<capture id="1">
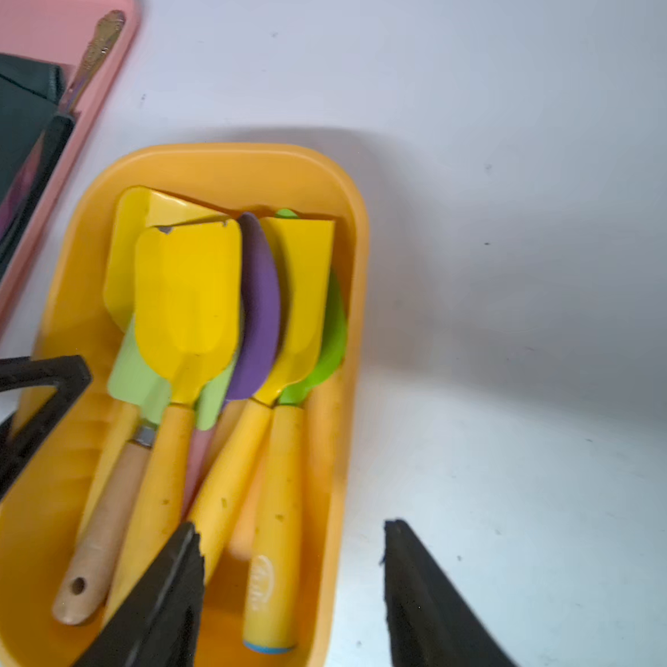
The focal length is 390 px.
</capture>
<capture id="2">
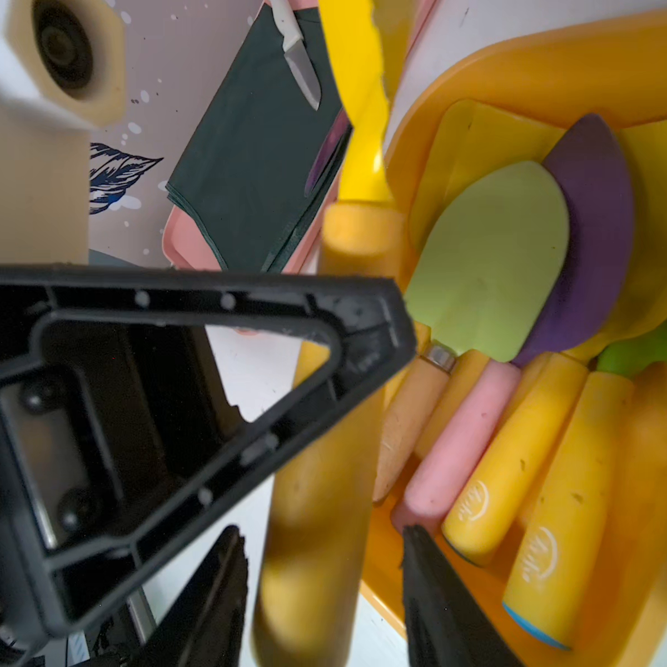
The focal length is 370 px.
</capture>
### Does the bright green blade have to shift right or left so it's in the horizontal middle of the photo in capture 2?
left

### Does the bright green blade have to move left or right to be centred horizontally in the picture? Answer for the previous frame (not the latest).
right

